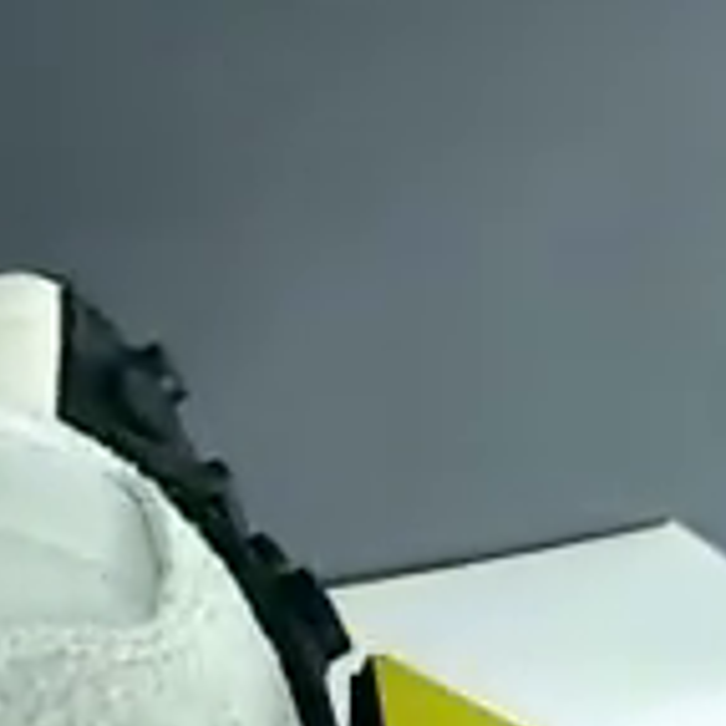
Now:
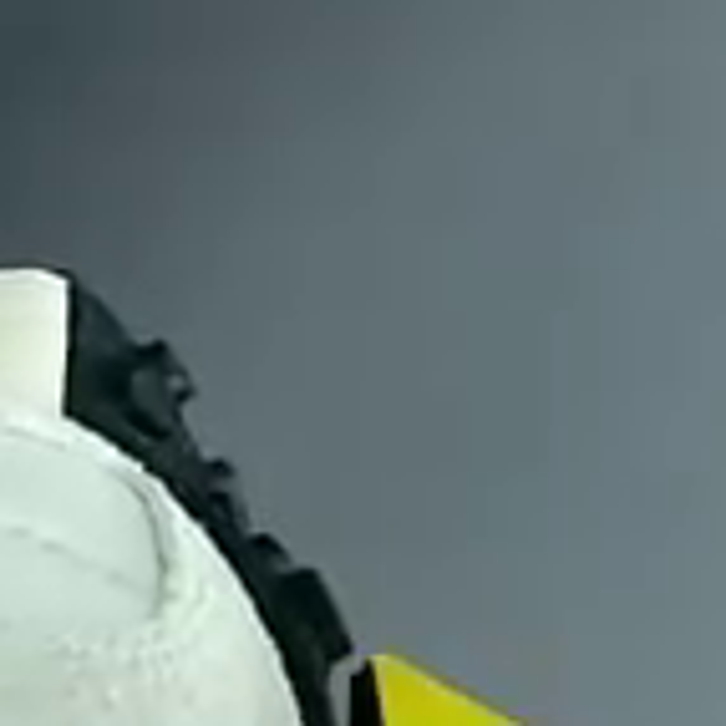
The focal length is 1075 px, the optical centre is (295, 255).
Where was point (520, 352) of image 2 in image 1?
out of view
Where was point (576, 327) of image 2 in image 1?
out of view
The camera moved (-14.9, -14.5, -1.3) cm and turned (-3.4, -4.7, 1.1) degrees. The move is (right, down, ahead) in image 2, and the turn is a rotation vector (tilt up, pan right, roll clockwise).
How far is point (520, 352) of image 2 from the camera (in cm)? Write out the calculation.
Match in image 1: out of view, so can't triangulate
Estimated depth ≈ 36.4 cm
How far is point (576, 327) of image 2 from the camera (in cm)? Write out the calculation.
Match in image 1: out of view, so can't triangulate
Estimated depth ≈ 36.5 cm
